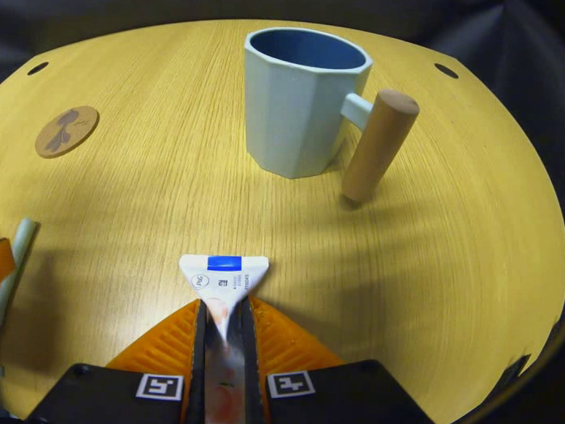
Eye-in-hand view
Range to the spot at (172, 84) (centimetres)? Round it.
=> 25 centimetres
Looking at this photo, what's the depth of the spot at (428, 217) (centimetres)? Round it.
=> 20 centimetres
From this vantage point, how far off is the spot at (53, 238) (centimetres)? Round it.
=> 15 centimetres
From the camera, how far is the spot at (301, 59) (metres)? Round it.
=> 0.17 metres
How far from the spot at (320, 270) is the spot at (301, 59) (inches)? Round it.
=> 7 inches
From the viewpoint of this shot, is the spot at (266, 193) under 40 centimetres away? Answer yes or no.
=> Yes
